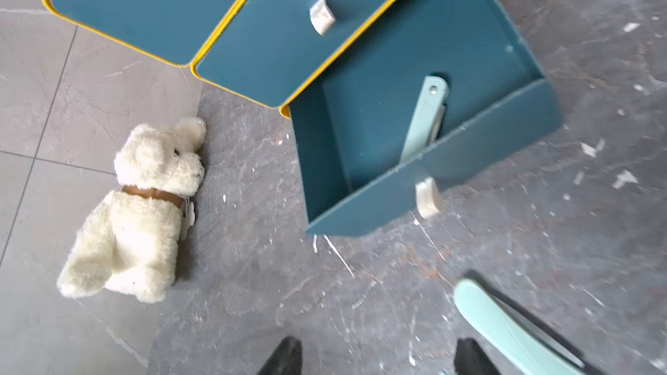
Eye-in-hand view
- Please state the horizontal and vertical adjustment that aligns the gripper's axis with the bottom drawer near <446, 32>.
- 5 cm right / 6 cm up
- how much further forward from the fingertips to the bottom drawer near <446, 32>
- Approx. 24 cm
